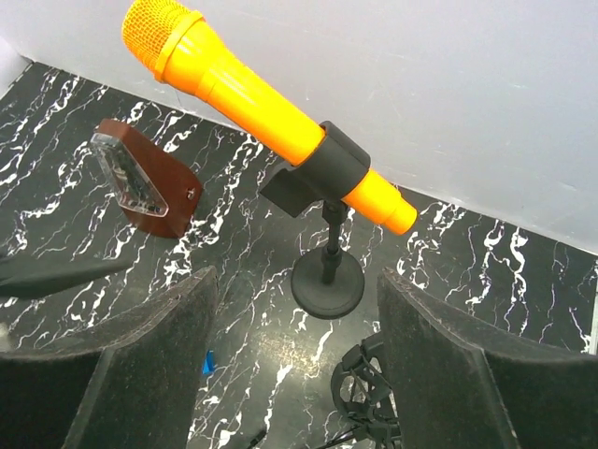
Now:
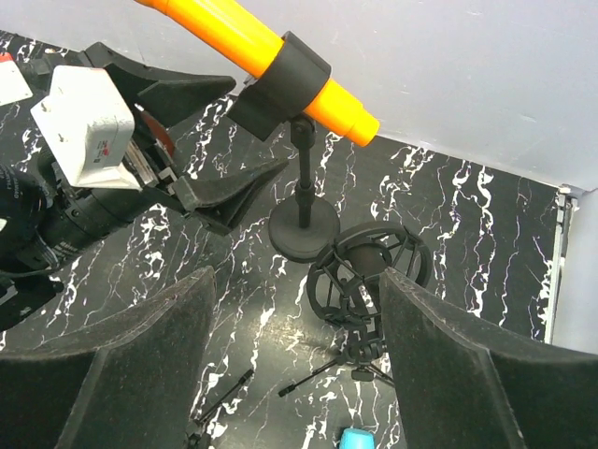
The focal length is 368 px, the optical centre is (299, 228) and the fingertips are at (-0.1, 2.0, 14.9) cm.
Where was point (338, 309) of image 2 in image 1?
[362, 406]
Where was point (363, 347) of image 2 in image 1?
[386, 441]
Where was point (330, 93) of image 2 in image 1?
[369, 184]
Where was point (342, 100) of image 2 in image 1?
[381, 190]
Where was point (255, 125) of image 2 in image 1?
[287, 202]
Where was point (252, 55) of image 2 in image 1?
[291, 146]
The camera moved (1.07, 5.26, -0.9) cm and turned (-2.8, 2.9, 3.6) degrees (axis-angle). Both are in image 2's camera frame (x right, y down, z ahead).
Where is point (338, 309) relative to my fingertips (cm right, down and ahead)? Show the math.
In image 1: (362, 406)
Lens distortion: small
Without the rotation = (362, 406) rotated by (2.8, -2.9, -3.6) degrees = (352, 379)
Disparity in y = 379 - 309 = 70 px
Pixels from centre = 379 - 228 = 151 px
Depth = (focal length * move down - pixels from centre * move ahead) / disparity = (368 * 5.26 - 151 * (-0.9)) / 70 = (1935.68 - (-135.9)) / 70 = 2071.58 / 70 = 29.6 cm
Right of the camera = (x - centre x) * depth / focal length = (338 - 299) * 29.6 / 368 = 3.1 cm
Down from the camera = (y - centre y) * depth / focal length = (309 - 228) * 29.6 / 368 = 6.5 cm
From the fingertips = (right, down, depth) - fingertips = (3.1, 6.5, 29.6) - (-0.1, 2.0, 14.9) = (3.2, 4.5, 14.7) cm
Between the fingers? no
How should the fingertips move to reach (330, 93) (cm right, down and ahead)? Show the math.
In image 1: (369, 184)
Lens distortion: small
Without the rotation = (369, 184) rotated by (2.8, -2.9, -3.6) degrees = (347, 162)
Disparity in y = 162 - 93 = 69 px
Pixels from centre = 162 - 228 = -66 px
Depth = (focal length * move down - pixels from centre * move ahead) / disparity = (368 * 5.26 - (-66) * (-0.9)) / 69 = (1935.68 - 59.4) / 69 = 1876.28 / 69 = 27.2 cm
Right of the camera = (x - centre x) * depth / focal length = (330 - 299) * 27.2 / 368 = 2.3 cm
Down from the camera = (y - centre y) * depth / focal length = (93 - 228) * 27.2 / 368 = -10.0 cm
From the fingertips = (right, down, depth) - fingertips = (2.3, -10.0, 27.2) - (-0.1, 2.0, 14.9) = (2.4, -12.0, 12.3) cm
Between the fingers? no
